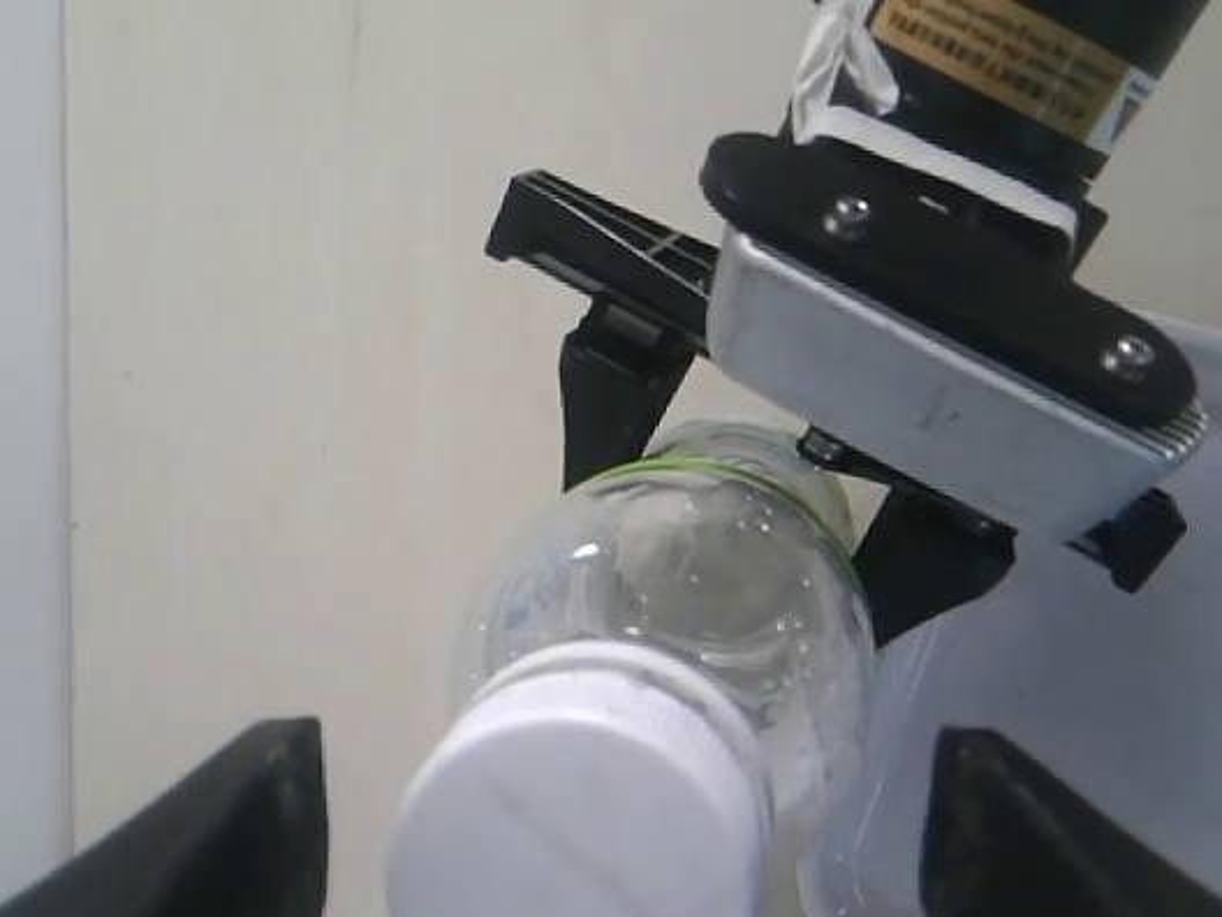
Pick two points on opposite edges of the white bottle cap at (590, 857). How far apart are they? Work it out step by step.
Physical size ≈ 3.3 cm
Endpoints: (402, 819), (758, 891)
Apparent size = √((758 - 402)² + (891 - 819)²) = 363 px
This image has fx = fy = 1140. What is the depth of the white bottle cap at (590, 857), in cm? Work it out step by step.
Distance from the camera = focal length · physical size / apparent size = 1140 · 3.3 / 363 = 10.4 cm
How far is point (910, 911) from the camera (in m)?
0.32
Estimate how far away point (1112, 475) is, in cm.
15.3
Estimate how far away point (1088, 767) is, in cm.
30.5
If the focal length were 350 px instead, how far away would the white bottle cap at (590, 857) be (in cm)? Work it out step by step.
Distance from the camera = focal length · physical size / apparent size = 350 · 3.3 / 363 = 3.2 cm
